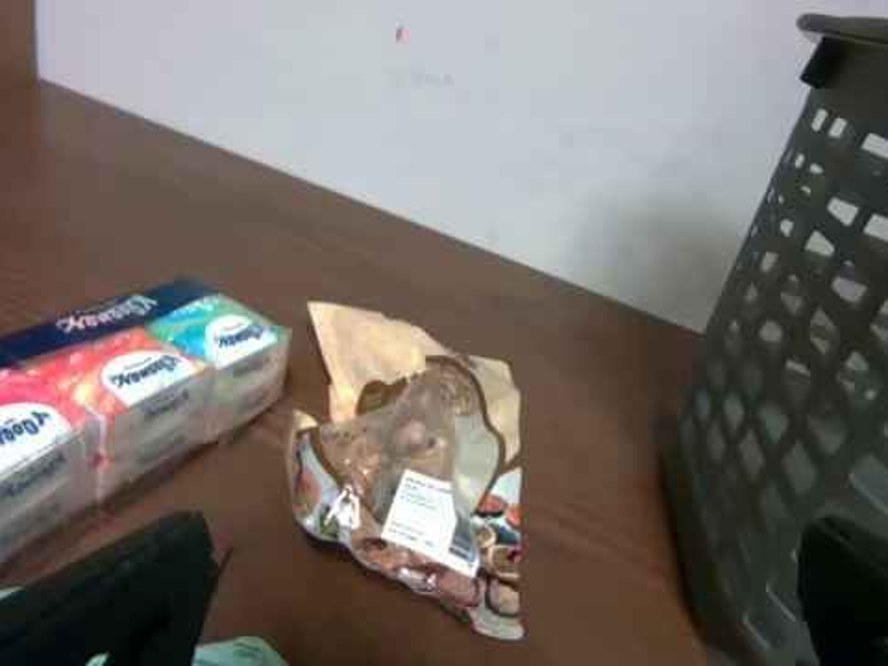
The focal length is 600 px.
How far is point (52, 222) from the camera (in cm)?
42.0
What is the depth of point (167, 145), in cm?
58.3
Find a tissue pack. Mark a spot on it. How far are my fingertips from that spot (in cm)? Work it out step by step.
Where the fingertips would meet: at (497, 546), depth ~ 9.5 cm
Tissue pack: at (74, 417), depth ~ 22.4 cm
Forward = object depth - fingertip depth = 22.4 - 9.5 = 12.9 cm
Right of the fingertips ~ -16.0 cm
Down from the fingertips ~ -0.2 cm
Distance = sqrt(forward**2 + right**2 + down**2) = sqrt(12.9**2 + (-16.0)**2 + (-0.2)**2) = 20.6 cm
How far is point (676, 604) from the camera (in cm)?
32.1
